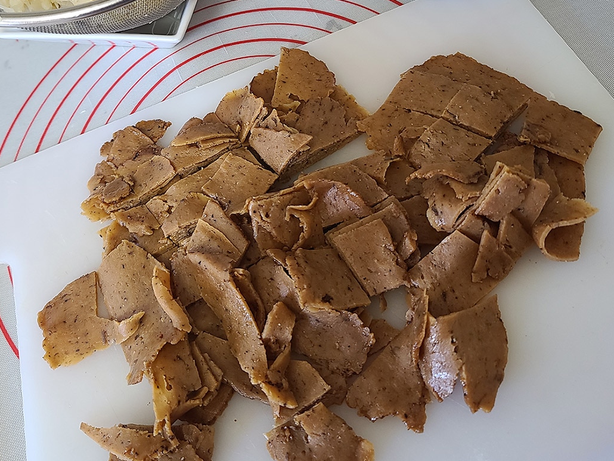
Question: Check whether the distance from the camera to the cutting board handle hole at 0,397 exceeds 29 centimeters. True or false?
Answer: true

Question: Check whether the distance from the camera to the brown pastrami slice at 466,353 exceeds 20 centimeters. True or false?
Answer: true

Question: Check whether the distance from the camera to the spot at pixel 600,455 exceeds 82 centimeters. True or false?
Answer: false

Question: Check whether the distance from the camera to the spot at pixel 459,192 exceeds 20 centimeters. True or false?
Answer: true

